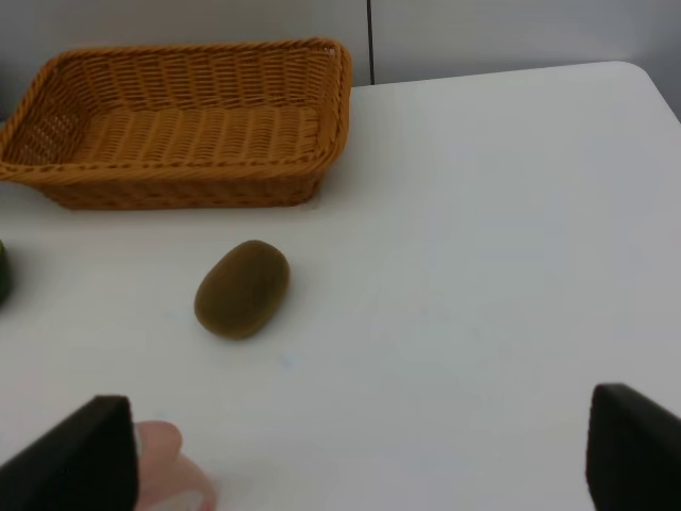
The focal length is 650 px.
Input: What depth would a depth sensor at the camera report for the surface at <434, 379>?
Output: 43.2 cm or so.
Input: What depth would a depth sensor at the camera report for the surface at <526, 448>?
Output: 39.6 cm or so.
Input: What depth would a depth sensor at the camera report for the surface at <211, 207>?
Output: 56.3 cm or so.
